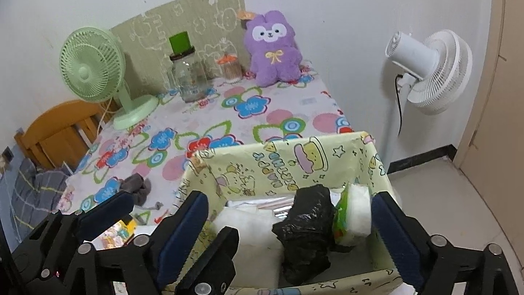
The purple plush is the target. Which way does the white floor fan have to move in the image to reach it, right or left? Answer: Left
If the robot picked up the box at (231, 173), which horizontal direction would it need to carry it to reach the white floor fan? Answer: Right
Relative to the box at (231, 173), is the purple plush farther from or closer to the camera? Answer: Farther
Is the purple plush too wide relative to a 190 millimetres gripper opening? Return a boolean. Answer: False
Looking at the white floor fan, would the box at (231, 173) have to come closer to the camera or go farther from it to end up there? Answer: Farther
